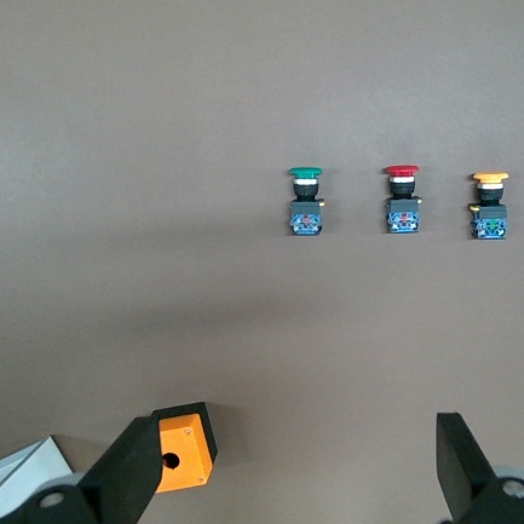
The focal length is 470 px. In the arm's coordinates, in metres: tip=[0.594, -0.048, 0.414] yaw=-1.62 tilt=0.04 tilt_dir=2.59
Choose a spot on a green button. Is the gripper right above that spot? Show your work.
Green button: at (306, 201)
Spot straight below the gripper: (323, 250)
Error right in the picture ~ -0.018 m
Error up in the picture ~ 0.060 m
Picture right, in the arm's axes = (cos(yaw), sin(yaw)) = (cos(-1.62), sin(-1.62)) = (-0.049, -0.999)
Picture up, in the arm's axes = (-sin(yaw), cos(yaw)) = (0.999, -0.049)
Move = error right * picture right + error up * picture up = -0.018 * (-0.049, -0.999) + 0.060 * (0.999, -0.049) = (0.061, 0.015) m
Target = tip + move = (0.594, -0.048) + (0.061, 0.015) = (0.655, -0.033) m
Length of the move = sqrt(0.061**2 + 0.015**2) = 0.063 m
Lined up (within 0.02 m)? 0.063 >= 0.02, so no
